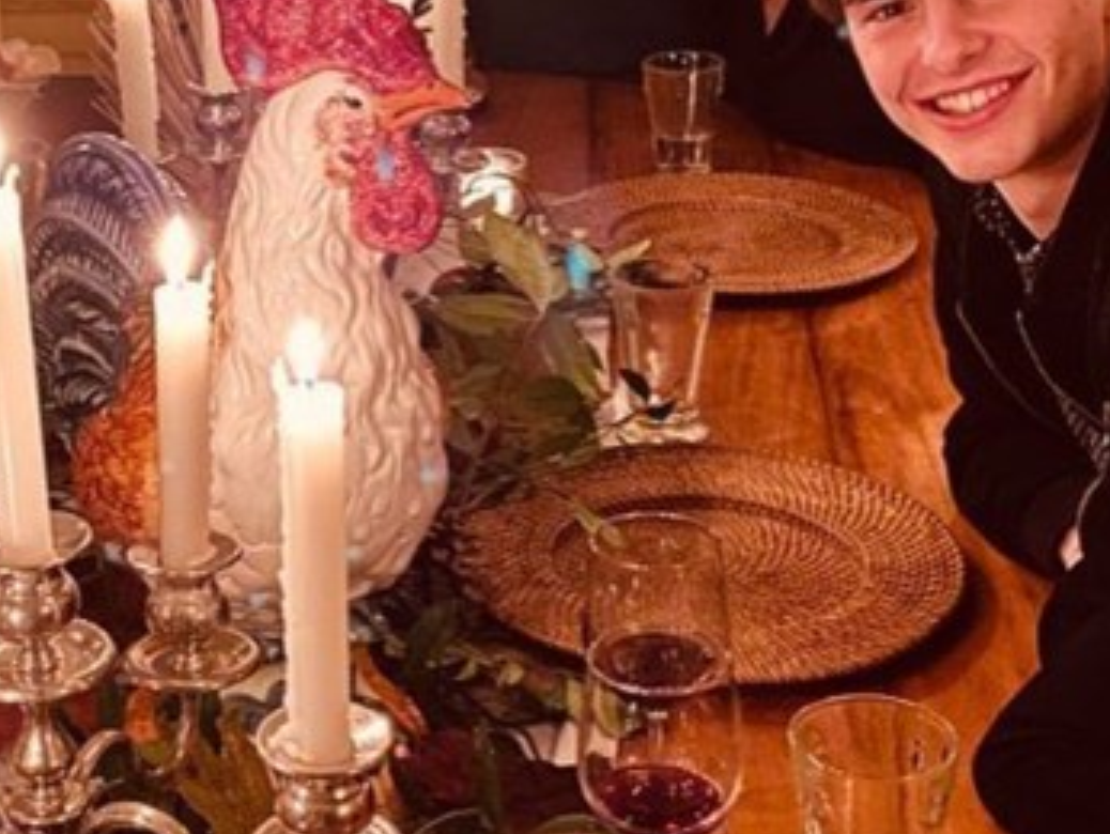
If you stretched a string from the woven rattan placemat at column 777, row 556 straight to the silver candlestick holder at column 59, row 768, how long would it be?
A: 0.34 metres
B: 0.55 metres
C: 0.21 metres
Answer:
B
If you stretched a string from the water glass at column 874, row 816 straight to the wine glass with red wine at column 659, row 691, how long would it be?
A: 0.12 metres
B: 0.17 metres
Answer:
A
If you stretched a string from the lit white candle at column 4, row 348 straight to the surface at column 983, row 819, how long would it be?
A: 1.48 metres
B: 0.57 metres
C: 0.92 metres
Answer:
B
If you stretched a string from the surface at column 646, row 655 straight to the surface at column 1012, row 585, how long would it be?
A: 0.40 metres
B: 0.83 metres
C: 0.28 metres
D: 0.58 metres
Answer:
A
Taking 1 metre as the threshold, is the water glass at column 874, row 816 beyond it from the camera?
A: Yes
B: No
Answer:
A
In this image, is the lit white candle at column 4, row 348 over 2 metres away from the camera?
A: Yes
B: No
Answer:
B
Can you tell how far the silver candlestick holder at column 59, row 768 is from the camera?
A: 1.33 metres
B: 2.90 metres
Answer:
A
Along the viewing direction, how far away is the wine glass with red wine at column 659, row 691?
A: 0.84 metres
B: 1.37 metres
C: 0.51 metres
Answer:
B
